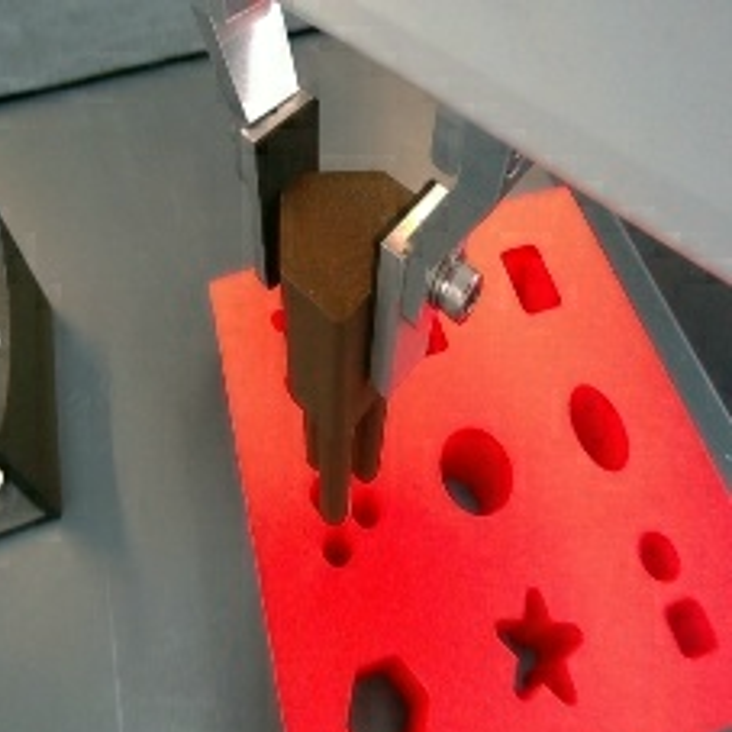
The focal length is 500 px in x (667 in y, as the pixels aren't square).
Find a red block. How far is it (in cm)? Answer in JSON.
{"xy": [588, 546], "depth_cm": 23.4}
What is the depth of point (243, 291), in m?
0.284
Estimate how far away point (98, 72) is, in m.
0.420
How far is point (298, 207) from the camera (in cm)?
13.4
